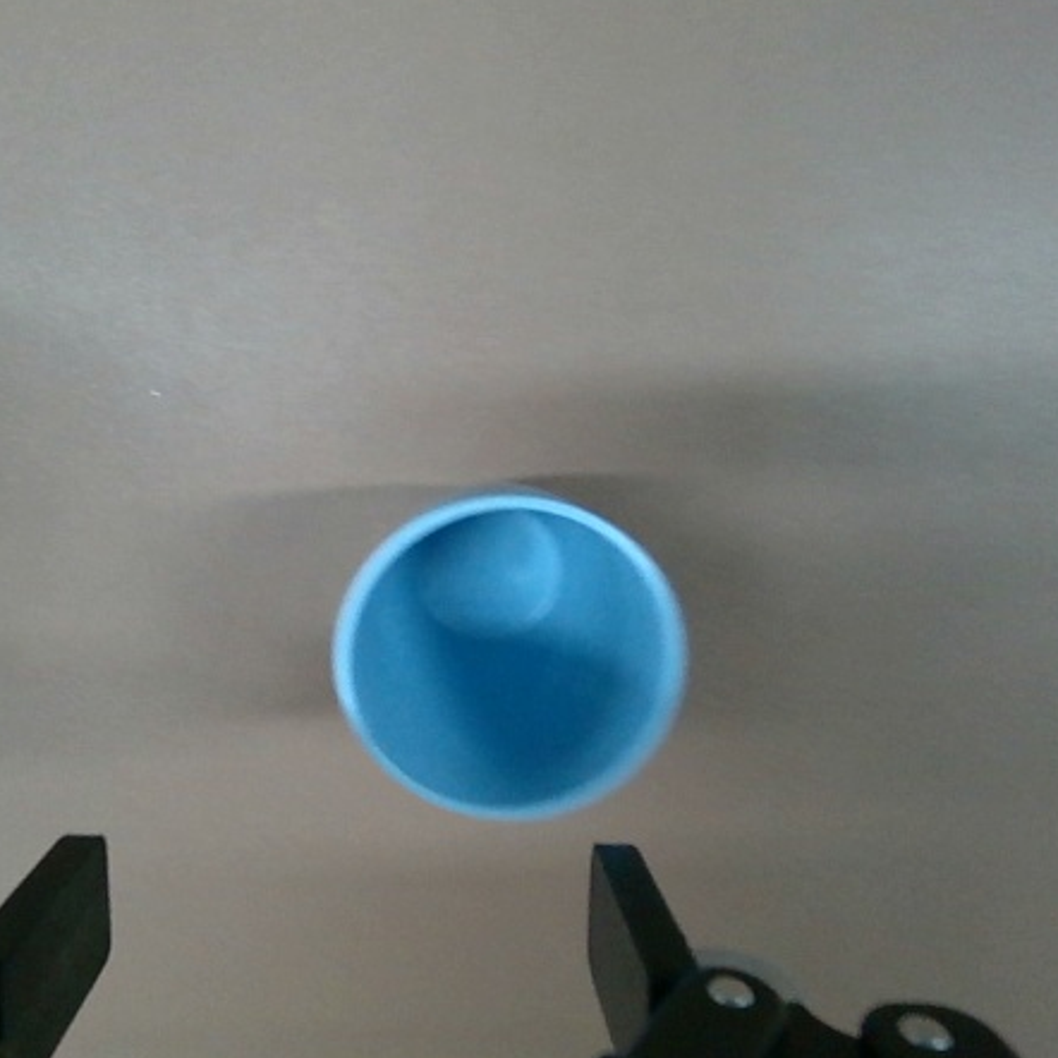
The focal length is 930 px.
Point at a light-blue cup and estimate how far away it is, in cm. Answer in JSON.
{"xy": [508, 652], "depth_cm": 30.8}
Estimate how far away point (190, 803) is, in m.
0.331
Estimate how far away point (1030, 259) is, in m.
0.284
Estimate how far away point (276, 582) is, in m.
0.313
